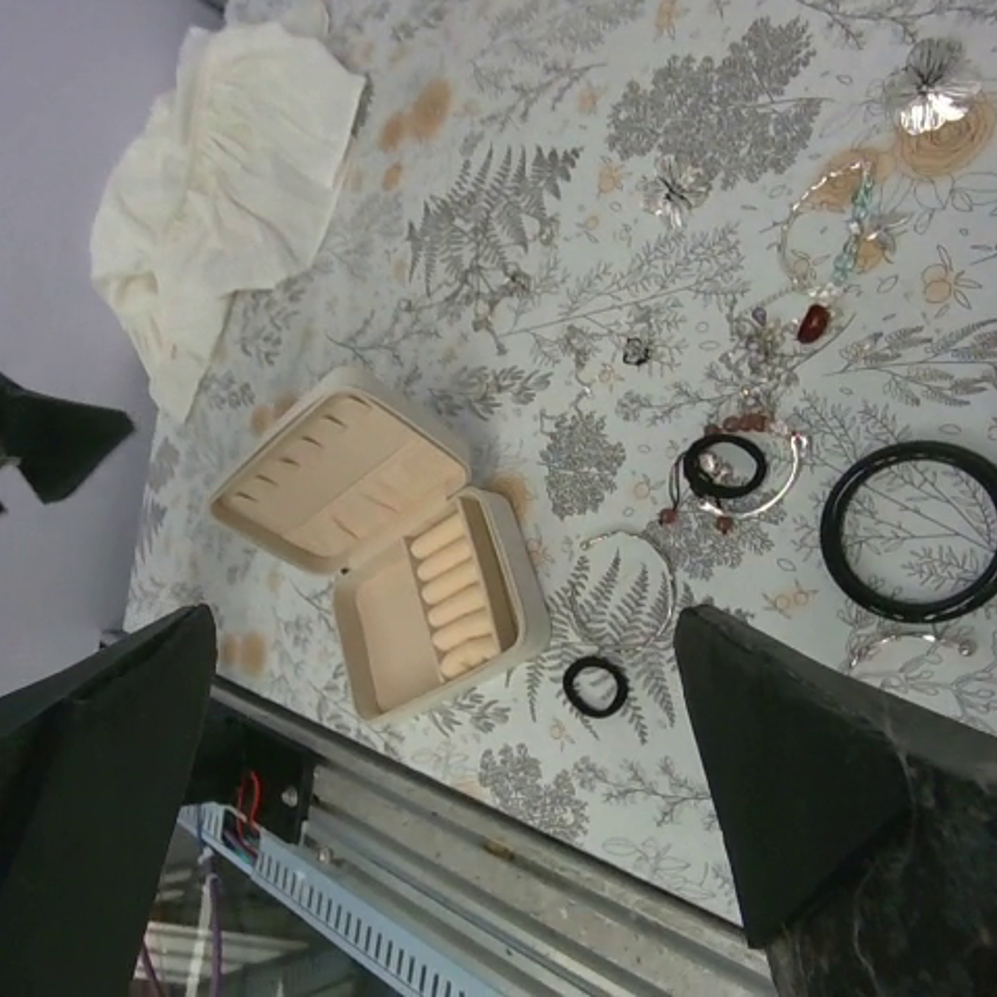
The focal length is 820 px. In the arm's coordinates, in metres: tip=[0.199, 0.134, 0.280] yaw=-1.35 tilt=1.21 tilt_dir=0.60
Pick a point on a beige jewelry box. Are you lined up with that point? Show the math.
Beige jewelry box: pixel (352, 478)
Spot straight below the gripper: (906, 634)
Error right in the image ~ -0.294 m
Error up in the image ~ 0.102 m
Image right, in the arm's axes = (cos(yaw), sin(yaw)) = (cos(-1.35), sin(-1.35)) = (0.219, -0.976)
Image up, in the arm's axes = (-sin(yaw), cos(yaw)) = (0.976, 0.219)
Move = error right * image right + error up * image up = -0.294 * (0.219, -0.976) + 0.102 * (0.976, 0.219) = (0.035, 0.309) m
Goal = tip + move = (0.199, 0.134) + (0.035, 0.309) = (0.234, 0.443) m
Distance to move = sqrt(0.035**2 + 0.309**2) = 0.311 m
Lined up (within 0.02 m)? 0.311 >= 0.02, so no
